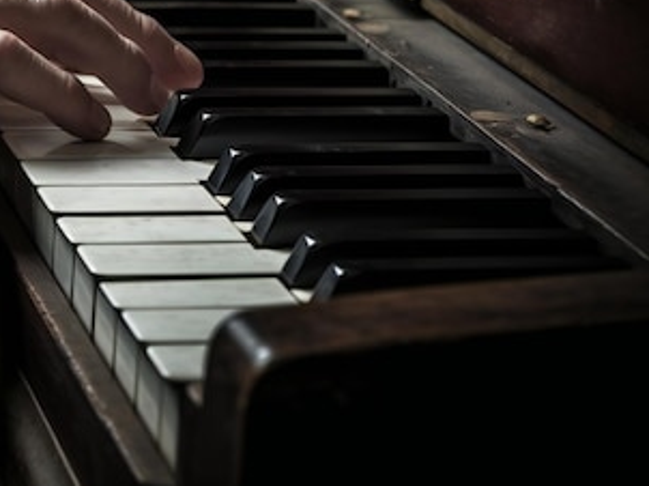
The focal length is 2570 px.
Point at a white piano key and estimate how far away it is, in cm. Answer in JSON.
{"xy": [162, 265], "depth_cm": 66.0}
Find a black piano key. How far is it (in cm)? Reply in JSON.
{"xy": [430, 246], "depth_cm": 65.4}
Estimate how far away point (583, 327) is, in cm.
58.4
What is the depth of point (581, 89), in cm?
74.2
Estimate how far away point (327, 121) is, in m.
0.73
